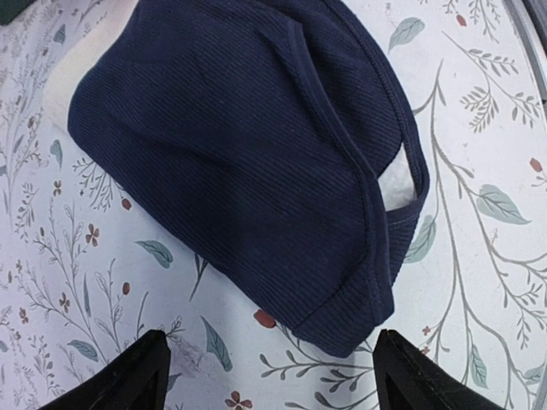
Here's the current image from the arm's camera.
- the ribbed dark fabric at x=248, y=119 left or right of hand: left
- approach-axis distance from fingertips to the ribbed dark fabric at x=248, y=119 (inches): 2.8
